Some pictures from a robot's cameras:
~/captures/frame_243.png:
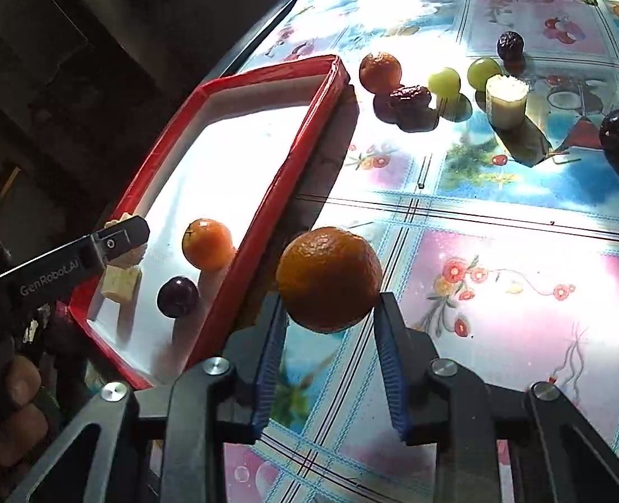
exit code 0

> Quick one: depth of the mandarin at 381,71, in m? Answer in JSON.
{"result_m": 0.228}
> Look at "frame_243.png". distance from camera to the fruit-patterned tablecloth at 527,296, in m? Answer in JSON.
{"result_m": 0.137}
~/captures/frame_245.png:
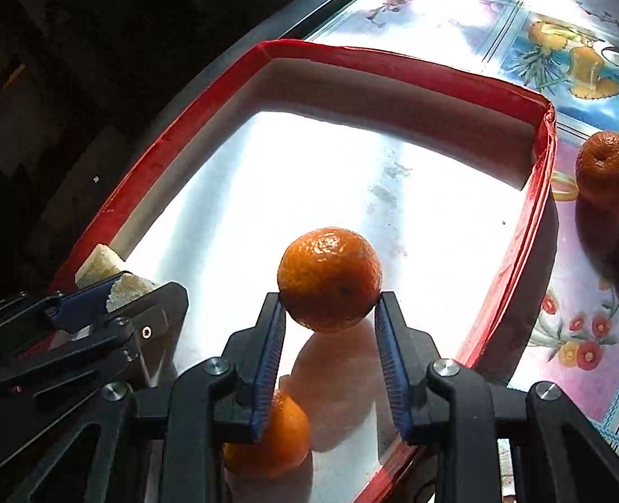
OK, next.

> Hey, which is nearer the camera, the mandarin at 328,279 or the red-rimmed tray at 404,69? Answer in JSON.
{"result": "mandarin"}
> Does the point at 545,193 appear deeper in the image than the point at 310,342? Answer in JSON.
{"result": false}
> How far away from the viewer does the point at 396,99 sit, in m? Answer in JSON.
{"result_m": 0.180}
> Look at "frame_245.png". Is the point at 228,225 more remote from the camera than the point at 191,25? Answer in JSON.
{"result": false}
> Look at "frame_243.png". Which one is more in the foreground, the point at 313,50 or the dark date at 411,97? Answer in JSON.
{"result": "dark date at 411,97"}
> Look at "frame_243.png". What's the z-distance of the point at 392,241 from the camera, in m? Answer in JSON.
{"result_m": 0.189}
